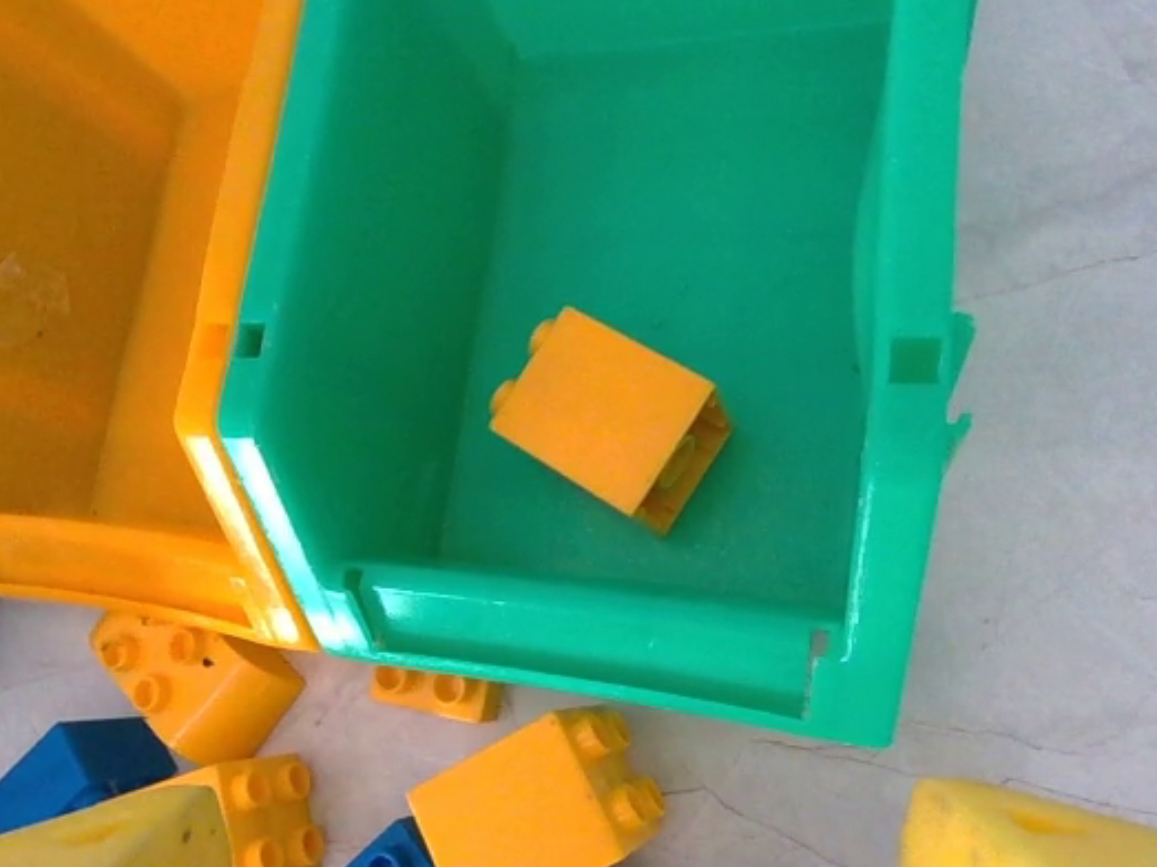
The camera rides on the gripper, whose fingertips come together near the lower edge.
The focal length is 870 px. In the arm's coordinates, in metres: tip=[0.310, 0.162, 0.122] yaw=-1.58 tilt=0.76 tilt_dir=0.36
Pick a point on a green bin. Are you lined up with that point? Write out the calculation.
Green bin: at (916, 233)
Where the gripper would land, going straight down: (718, 765)
Offset right in the image ≈ 0.045 m
Offset up in the image ≈ 0.078 m
Image right, in the arm's axes = (cos(yaw), sin(yaw)) = (cos(-1.58), sin(-1.58)) = (-0.009, -1.000)
Image up, in the arm's axes = (-sin(yaw), cos(yaw)) = (1.000, -0.009)
Move = offset right × image right + offset up × image up = 0.045 × (-0.009, -1.000) + 0.078 × (1.000, -0.009) = (0.078, -0.046) m
Goal = tip + move = (0.310, 0.162) + (0.078, -0.046) = (0.388, 0.116) m
Length of the move = √(0.078² + (-0.046)²) = 0.091 m
Lined up (within 0.02 m)? 0.091 ≥ 0.02, so no
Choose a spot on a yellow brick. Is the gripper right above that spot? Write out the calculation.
Yellow brick: at (607, 416)
Where the gripper would land, going straight down: (718, 765)
Offset right in the image ≈ -0.013 m
Offset up in the image ≈ 0.071 m
Image right, in the arm's axes = (cos(yaw), sin(yaw)) = (cos(-1.58), sin(-1.58)) = (-0.009, -1.000)
Image up, in the arm's axes = (-sin(yaw), cos(yaw)) = (1.000, -0.009)
Move = offset right × image right + offset up × image up = -0.013 × (-0.009, -1.000) + 0.071 × (1.000, -0.009) = (0.071, 0.012) m
Goal = tip + move = (0.310, 0.162) + (0.071, 0.012) = (0.381, 0.174) m
Length of the move = √(0.071² + 0.012²) = 0.072 m
Lined up (within 0.02 m)? 0.072 ≥ 0.02, so no
